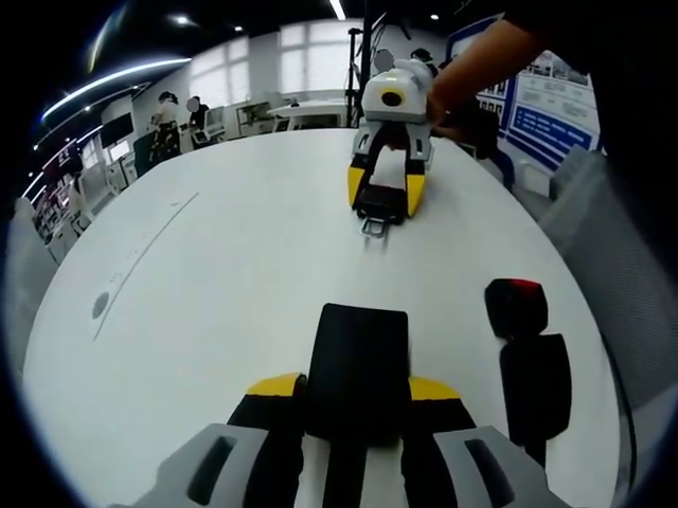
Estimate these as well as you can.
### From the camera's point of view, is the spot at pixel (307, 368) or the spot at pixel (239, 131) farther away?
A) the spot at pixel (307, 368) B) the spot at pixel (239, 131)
B

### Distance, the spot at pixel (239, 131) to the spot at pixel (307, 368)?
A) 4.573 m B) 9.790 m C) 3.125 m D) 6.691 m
A

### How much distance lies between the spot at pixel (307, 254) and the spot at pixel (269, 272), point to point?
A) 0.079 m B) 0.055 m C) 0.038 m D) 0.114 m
C

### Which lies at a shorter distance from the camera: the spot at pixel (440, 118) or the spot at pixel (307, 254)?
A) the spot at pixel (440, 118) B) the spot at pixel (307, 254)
B

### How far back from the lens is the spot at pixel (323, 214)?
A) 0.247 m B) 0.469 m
A

